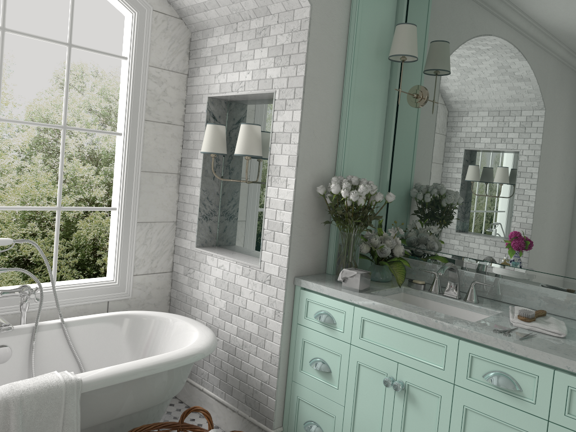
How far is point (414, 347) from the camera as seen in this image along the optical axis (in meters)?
2.45

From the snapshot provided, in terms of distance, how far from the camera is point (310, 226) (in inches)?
121

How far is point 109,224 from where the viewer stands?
8805 millimetres

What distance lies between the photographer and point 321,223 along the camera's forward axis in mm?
3144

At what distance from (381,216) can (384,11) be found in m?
1.38

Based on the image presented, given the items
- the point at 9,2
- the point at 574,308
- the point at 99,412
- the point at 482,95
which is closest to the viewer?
the point at 99,412

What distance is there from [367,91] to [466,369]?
5.89ft

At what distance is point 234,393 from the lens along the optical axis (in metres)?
3.27

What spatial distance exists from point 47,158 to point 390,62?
21.1ft

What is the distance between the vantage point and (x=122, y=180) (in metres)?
3.45

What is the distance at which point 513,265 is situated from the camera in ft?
9.25

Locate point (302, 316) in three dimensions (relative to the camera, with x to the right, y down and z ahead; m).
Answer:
(0.09, 0.72, 2.97)

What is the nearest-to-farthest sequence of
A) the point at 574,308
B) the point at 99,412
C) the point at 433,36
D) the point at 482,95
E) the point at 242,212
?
the point at 99,412, the point at 574,308, the point at 482,95, the point at 433,36, the point at 242,212

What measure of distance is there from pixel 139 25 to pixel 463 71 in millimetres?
2172

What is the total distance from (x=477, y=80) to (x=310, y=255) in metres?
1.46

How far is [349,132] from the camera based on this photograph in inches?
124

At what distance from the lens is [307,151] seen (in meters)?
2.99

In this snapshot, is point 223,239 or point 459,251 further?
point 223,239

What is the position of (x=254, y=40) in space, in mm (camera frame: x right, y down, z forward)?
(-216, -997, 3221)

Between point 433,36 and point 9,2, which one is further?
point 9,2

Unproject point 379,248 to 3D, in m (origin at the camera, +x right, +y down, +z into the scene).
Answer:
(0.56, 0.32, 3.02)

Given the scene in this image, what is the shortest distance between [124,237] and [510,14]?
2.85 m

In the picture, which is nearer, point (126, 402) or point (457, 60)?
point (126, 402)
